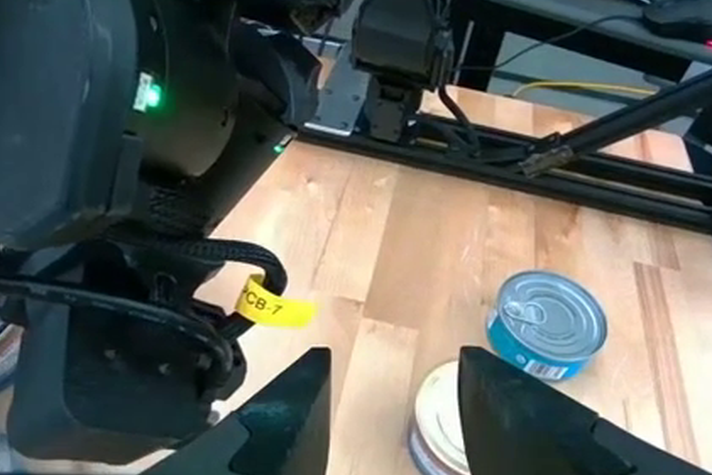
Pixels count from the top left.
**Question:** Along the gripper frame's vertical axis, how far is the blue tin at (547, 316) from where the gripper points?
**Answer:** 11.4 centimeters down

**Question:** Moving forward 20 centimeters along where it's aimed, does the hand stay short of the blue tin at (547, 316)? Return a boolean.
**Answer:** true

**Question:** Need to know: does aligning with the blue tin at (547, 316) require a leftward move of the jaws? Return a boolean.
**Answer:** false

